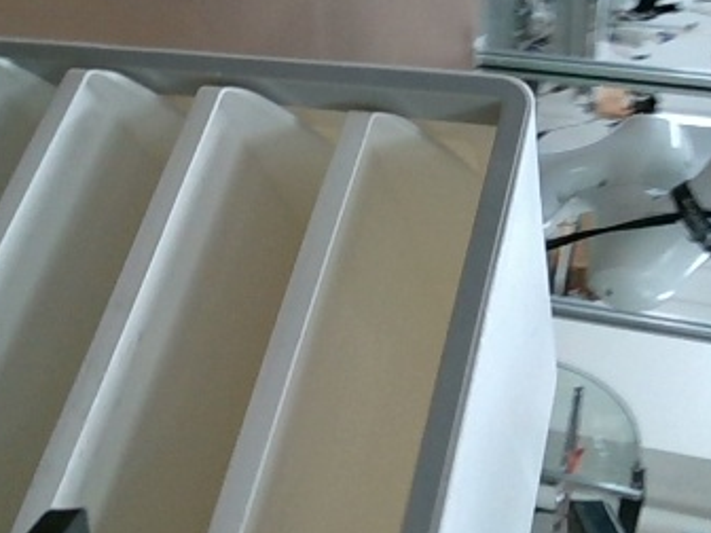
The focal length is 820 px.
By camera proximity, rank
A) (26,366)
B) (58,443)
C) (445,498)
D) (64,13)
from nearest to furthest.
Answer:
(445,498) → (58,443) → (26,366) → (64,13)

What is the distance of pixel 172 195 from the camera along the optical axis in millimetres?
326

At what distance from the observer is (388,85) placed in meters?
0.332

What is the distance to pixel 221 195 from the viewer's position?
1.147 feet

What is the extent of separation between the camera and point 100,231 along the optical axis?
1.213 feet

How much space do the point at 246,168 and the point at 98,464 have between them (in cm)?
13.4

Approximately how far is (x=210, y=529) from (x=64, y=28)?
327 millimetres

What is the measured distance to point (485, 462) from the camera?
0.322 meters

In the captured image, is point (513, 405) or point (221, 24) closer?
point (513, 405)

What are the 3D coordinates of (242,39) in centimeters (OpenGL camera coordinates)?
(-9.6, 19.4, -69.1)

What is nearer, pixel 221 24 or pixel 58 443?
pixel 58 443

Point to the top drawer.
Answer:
[339, 436]

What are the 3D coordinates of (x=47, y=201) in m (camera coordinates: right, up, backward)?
(-0.134, 0.029, -0.361)

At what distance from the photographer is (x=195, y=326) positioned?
0.335m

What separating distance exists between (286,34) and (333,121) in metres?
0.449

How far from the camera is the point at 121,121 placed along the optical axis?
378 mm

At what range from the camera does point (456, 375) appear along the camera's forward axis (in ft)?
0.917

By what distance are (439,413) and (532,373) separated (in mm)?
164
